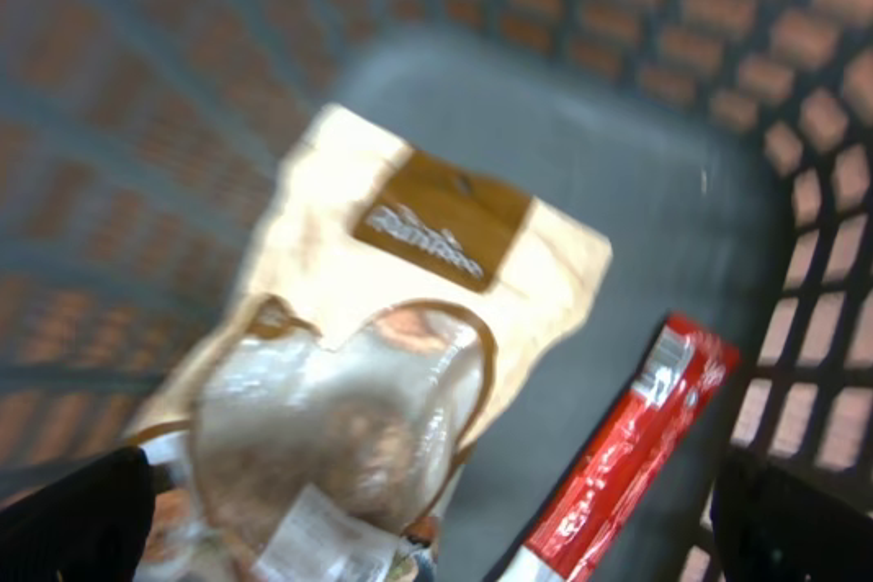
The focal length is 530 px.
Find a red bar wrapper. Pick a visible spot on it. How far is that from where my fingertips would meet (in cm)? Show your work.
Where the fingertips would meet: at (421, 477), depth ≈ 9.5 cm
Red bar wrapper: at (689, 367), depth ≈ 23.9 cm
Forward = object depth - fingertip depth = 23.9 - 9.5 = 14.4 cm
Right of the fingertips ≈ 11.9 cm
Down from the fingertips ≈ 0.1 cm
Distance = sqrt(forward^2 + right^2 + down^2) = sqrt(14.4^2 + 11.9^2 + 0.1^2) = 18.7 cm
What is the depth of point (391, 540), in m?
0.22
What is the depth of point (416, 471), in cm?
22.6
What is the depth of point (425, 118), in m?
0.27
